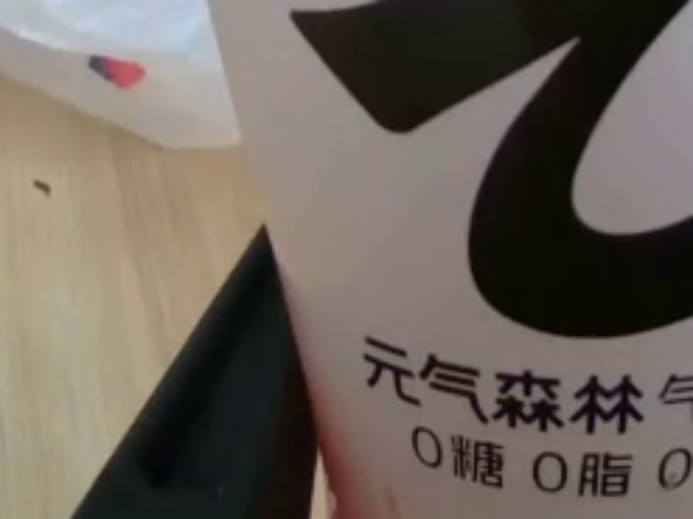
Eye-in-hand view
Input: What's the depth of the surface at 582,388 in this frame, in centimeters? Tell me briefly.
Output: Along the camera's viewing axis, the surface at 582,388 is 7.2 centimeters out.
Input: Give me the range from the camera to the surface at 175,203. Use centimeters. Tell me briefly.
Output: From where the picture was taken, the surface at 175,203 is about 35.6 centimeters away.
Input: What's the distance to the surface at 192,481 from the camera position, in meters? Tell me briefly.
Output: The distance between the lens and the surface at 192,481 is 0.084 meters.
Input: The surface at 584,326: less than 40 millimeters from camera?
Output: no
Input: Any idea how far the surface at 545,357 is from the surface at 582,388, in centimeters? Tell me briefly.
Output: From the surface at 545,357 to the surface at 582,388 it is 0.4 centimeters.
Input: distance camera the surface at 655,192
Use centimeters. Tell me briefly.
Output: Relative to the camera, the surface at 655,192 sits at a depth of 6.2 centimeters.
